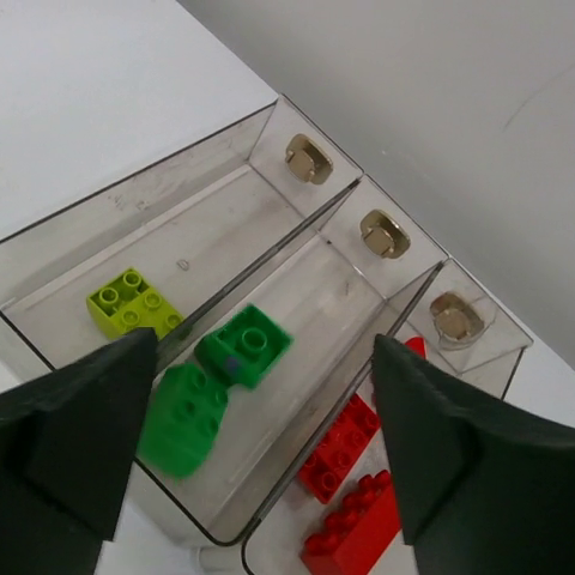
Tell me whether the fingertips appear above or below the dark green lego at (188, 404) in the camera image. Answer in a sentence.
The fingertips appear above the dark green lego at (188, 404) in the camera image.

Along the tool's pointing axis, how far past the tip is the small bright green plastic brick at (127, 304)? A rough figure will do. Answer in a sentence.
Measured along the approach axis, the fingertips are short of the small bright green plastic brick at (127, 304) by 0.07m.

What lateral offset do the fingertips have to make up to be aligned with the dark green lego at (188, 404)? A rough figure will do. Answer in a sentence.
To line the gripper up with the dark green lego at (188, 404), it needs to move 0.04m to the left.

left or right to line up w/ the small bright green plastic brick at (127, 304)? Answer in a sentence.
In this image, the small bright green plastic brick at (127, 304) sits on the gripper's left.

